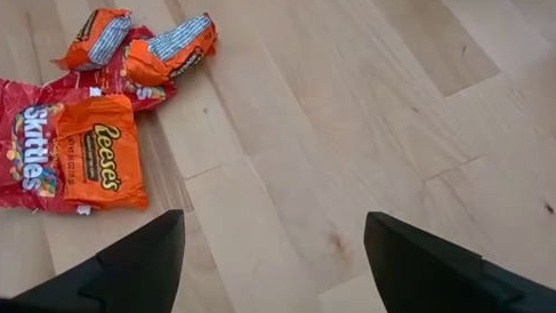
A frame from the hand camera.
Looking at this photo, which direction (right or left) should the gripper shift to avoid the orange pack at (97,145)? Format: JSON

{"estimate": "right"}

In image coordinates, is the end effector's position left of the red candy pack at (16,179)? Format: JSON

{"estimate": false}

